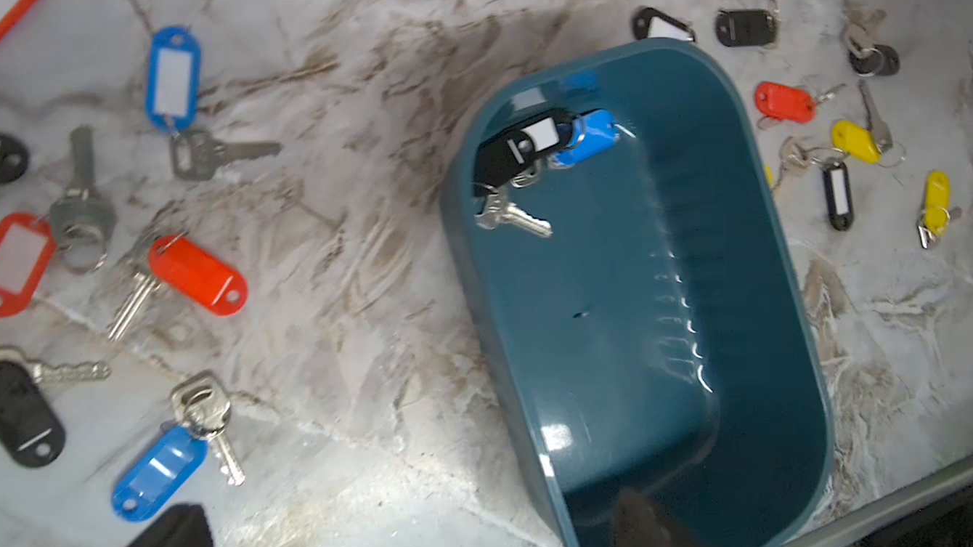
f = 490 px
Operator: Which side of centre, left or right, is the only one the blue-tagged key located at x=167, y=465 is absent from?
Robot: right
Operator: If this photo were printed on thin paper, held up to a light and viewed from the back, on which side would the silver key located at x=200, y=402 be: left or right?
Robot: right
